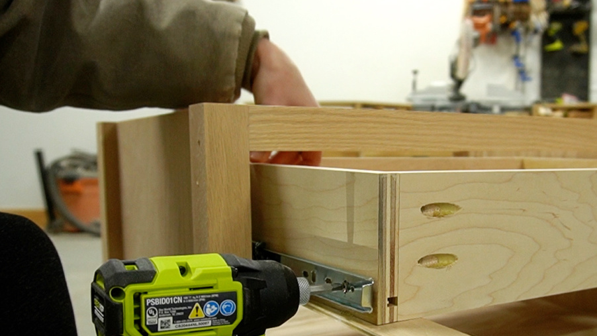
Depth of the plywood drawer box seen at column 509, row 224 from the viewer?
746 mm.
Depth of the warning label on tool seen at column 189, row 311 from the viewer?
634 mm.
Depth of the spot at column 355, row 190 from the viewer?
694 mm.
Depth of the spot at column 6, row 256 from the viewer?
794 mm.
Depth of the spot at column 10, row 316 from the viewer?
791 mm.
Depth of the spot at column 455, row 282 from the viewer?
725 mm.
